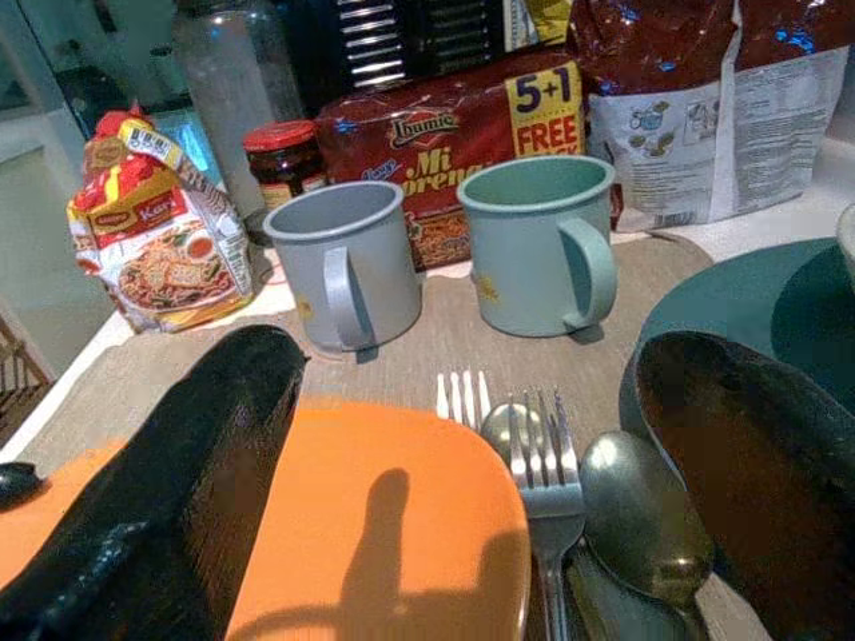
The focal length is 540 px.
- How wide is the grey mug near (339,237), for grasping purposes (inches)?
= 2.8
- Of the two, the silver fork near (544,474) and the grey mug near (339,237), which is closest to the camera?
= silver fork
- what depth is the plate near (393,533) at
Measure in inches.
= 7.4
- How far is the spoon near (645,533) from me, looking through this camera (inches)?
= 7.2
